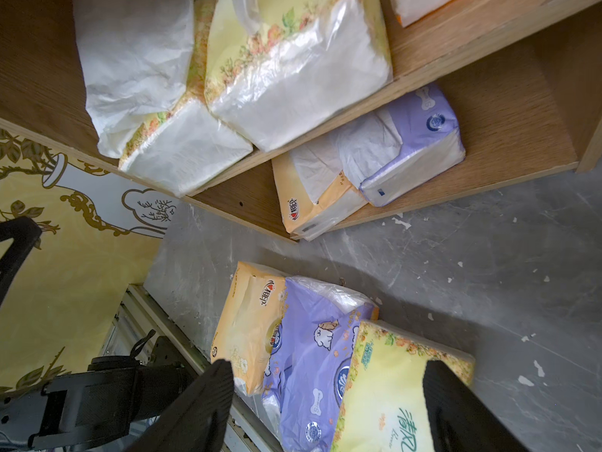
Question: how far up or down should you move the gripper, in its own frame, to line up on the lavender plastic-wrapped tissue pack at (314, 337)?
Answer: 11.9cm down.

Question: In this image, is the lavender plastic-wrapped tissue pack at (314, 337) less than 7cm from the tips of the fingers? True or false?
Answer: False.

